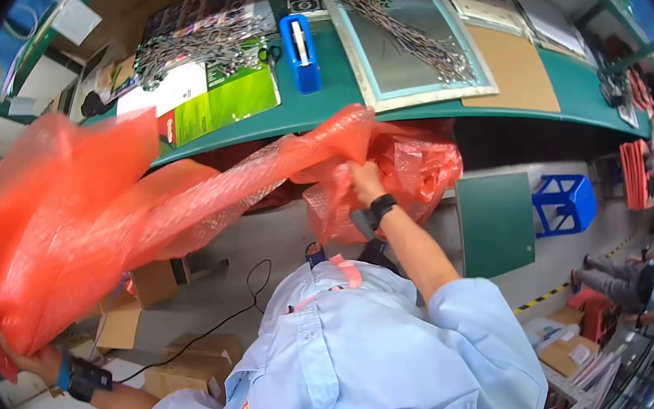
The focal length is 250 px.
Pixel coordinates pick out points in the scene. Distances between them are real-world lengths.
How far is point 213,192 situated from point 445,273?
14.46 inches

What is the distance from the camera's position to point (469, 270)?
0.84 metres

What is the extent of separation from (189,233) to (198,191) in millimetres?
163

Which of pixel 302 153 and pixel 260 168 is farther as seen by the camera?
pixel 302 153

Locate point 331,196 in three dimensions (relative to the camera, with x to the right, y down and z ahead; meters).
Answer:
(0.011, -0.019, 0.596)

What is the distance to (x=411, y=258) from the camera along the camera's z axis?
1.305 ft

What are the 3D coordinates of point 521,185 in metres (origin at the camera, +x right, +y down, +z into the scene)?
(0.823, -0.088, 0.813)

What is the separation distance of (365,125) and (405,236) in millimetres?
227

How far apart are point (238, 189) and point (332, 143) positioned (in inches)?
8.44

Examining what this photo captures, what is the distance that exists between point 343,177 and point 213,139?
35.7cm

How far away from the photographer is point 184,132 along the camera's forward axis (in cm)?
59.0

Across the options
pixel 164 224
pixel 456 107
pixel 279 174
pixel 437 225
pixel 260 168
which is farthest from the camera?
pixel 437 225

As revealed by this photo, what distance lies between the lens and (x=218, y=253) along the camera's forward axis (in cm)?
122.8

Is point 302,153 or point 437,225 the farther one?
point 437,225

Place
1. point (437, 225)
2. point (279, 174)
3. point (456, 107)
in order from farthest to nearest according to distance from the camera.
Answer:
point (437, 225)
point (456, 107)
point (279, 174)

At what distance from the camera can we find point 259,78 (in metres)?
0.59

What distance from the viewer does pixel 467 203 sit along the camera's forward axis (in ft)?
2.67

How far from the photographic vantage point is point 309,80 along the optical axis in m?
0.54

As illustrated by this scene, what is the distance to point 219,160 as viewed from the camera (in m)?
0.84

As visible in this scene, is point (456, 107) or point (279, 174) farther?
point (456, 107)

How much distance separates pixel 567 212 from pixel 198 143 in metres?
2.15

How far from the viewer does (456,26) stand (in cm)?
55.3

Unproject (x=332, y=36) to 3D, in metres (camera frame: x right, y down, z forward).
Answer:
(0.013, -0.480, 0.592)
